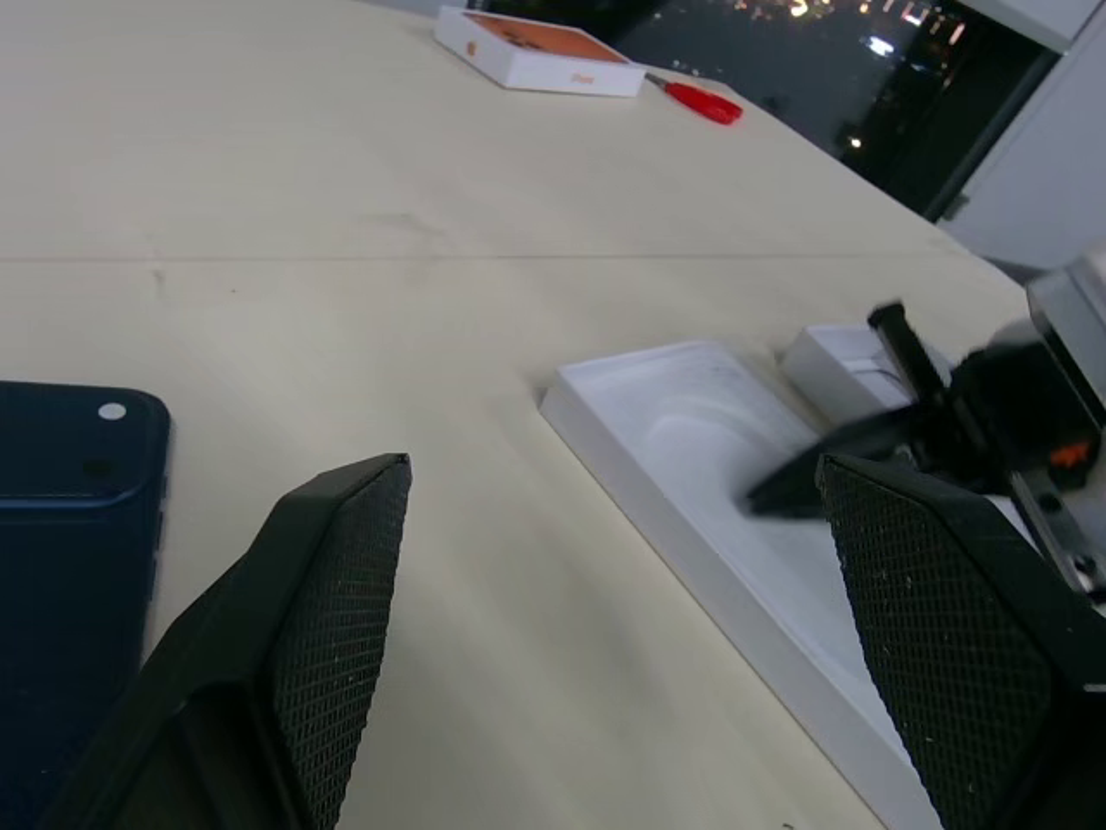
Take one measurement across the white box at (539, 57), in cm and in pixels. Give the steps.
True span ≈ 19.1 cm
Endpoints: (435, 39), (643, 75)
Span in the image = √((643 - 435)² + (75 - 39)²) = 211 px
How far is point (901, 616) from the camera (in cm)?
8.0
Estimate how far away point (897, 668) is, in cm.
8.0
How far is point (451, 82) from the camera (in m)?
0.50
